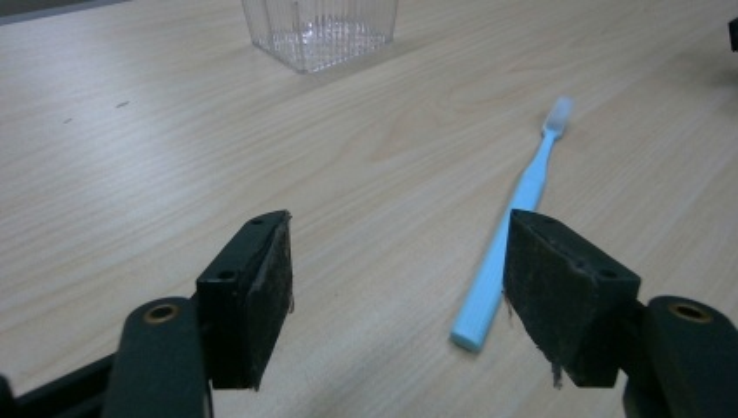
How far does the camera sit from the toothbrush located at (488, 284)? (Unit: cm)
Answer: 16.6 cm
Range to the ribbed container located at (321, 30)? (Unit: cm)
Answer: 26.9 cm
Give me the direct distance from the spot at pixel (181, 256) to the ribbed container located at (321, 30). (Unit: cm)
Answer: 18.5 cm
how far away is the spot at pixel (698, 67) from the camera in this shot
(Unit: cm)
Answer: 35.4 cm
